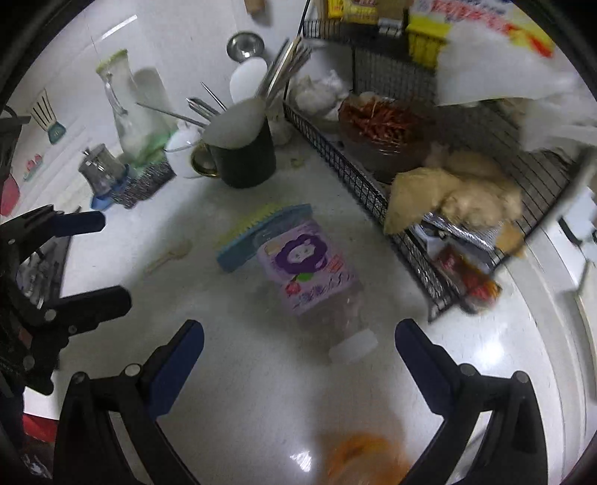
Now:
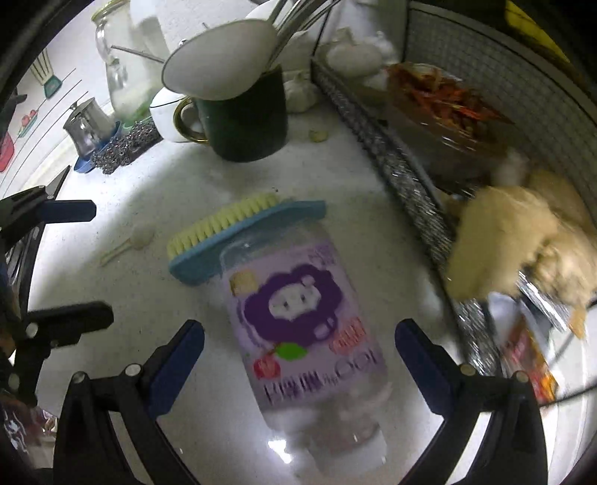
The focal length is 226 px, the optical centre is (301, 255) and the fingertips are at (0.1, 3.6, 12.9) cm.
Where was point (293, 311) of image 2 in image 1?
[302, 257]
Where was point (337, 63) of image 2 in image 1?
[303, 104]
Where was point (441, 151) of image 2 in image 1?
[380, 158]
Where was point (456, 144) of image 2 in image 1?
[390, 152]
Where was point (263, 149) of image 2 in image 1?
[261, 176]
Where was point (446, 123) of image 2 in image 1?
[382, 138]
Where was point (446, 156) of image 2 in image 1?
[385, 160]
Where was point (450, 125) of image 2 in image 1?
[385, 139]
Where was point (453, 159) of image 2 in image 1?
[390, 163]
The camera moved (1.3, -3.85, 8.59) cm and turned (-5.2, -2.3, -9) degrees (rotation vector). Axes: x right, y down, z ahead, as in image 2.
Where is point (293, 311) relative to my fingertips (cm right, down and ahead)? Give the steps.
Match in image 1: (302, 257)
Lens distortion: small
Without the rotation = (302, 257) rotated by (5.2, 2.3, 9) degrees = (312, 237)
Shift in y = 237 - 311 = -74 px
Pixels from centre = 237 - 255 = -18 px
Depth = (focal length * move down - pixels from centre * move ahead) / shift = (226 * (-3.85) - (-18) * 8.59) / (-74) = (-870.1 - (-154.62)) / (-74) = -715.48 / (-74) = 9.7 cm
Right of the camera = (x - centre x) * depth / focal length = (293 - 301) * 9.7 / 226 = -0.3 cm
Down from the camera = (y - centre y) * depth / focal length = (311 - 255) * 9.7 / 226 = 2.4 cm
From the fingertips = (right, down, depth) - fingertips = (-0.3, 2.4, 9.7) - (0.1, 3.6, 12.9) = (-0.4, -1.2, -3.2) cm
If I closed now, would that point be between the fingertips? no
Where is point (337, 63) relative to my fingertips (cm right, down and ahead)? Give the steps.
Match in image 1: (303, 104)
Lens distortion: too large to triangulate
Depth ~ 17.3 cm
Right of the camera ~ 3.8 cm
Down from the camera ~ -20.4 cm
From the fingertips = (right, down, depth) - fingertips = (3.8, -20.4, 17.3) - (0.1, 3.6, 12.9) = (3.7, -24.0, 4.4) cm
If I closed now, would that point be between the fingertips? no
